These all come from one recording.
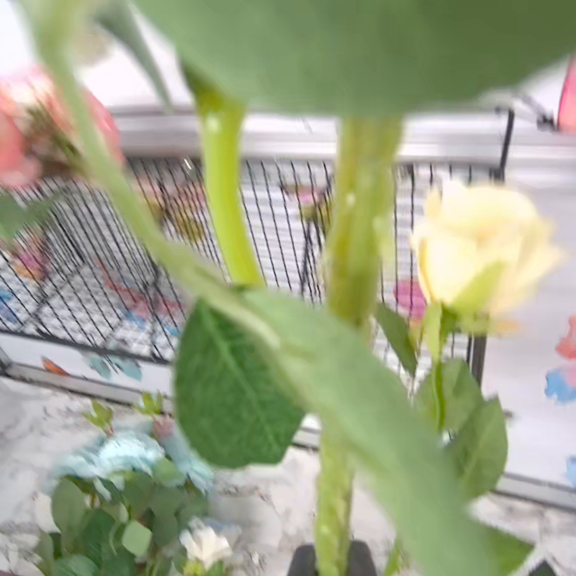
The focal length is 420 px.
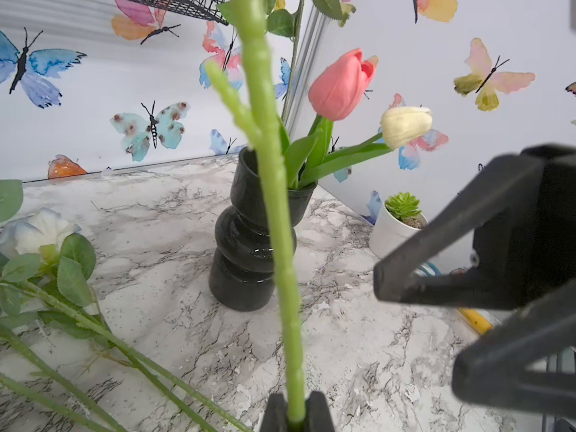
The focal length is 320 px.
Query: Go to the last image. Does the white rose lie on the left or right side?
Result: Left
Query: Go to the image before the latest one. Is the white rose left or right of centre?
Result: Right
